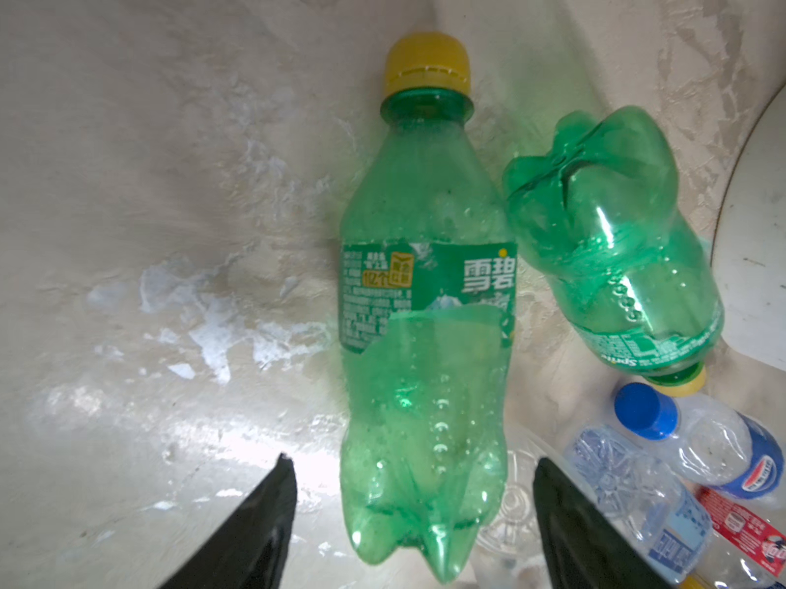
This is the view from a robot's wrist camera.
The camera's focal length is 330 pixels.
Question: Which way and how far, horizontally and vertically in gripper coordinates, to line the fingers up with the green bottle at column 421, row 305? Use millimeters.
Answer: right: 3mm and up: 43mm

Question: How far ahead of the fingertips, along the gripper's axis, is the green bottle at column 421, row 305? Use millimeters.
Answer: ~16mm

